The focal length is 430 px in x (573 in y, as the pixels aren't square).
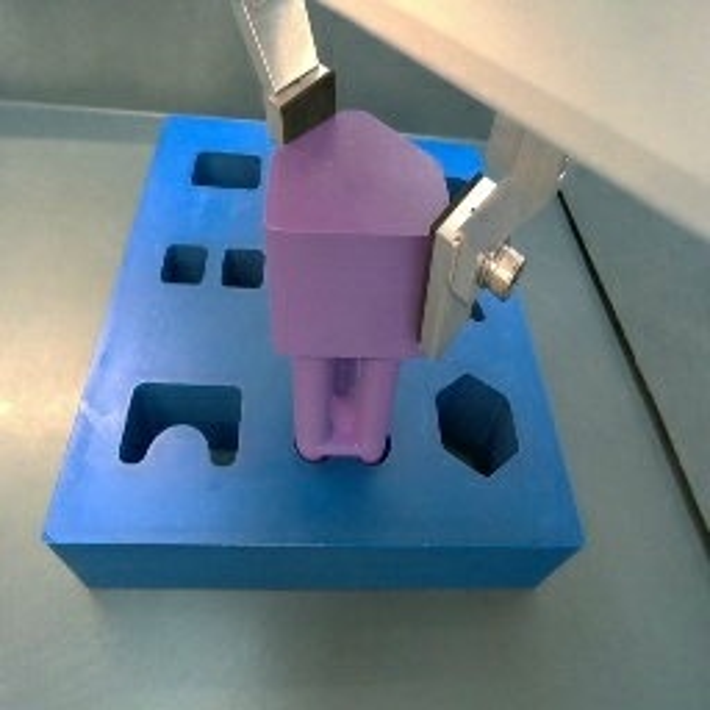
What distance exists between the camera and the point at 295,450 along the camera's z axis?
19.4 cm

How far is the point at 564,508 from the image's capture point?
0.197m

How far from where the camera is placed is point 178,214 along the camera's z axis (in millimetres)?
255

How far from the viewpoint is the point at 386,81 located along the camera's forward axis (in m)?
0.379

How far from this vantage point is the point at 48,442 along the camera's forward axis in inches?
9.21

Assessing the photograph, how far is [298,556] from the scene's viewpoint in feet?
0.603

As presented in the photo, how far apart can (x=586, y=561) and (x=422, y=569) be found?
0.104 meters

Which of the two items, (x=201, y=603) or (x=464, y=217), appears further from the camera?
(x=201, y=603)

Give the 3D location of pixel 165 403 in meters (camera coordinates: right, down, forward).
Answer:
(-0.089, 0.018, 0.210)

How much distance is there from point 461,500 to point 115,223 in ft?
0.918

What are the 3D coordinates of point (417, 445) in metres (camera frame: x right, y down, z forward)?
(0.033, 0.032, 0.203)

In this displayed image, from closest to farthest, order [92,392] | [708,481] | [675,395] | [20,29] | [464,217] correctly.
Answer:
[464,217] < [92,392] < [708,481] < [675,395] < [20,29]

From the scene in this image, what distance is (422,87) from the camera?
382 mm

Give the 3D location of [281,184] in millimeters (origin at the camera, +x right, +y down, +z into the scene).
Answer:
(-19, -36, 122)

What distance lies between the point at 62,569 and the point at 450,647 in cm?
18.9

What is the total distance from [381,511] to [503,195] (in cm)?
11.7

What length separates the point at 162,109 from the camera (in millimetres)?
379

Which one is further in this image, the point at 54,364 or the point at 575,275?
the point at 575,275

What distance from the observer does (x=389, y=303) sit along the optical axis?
0.413 feet

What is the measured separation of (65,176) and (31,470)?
0.190 metres

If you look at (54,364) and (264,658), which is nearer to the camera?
(264,658)

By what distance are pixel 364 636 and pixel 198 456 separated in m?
0.102

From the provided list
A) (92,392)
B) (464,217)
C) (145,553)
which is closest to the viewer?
(464,217)
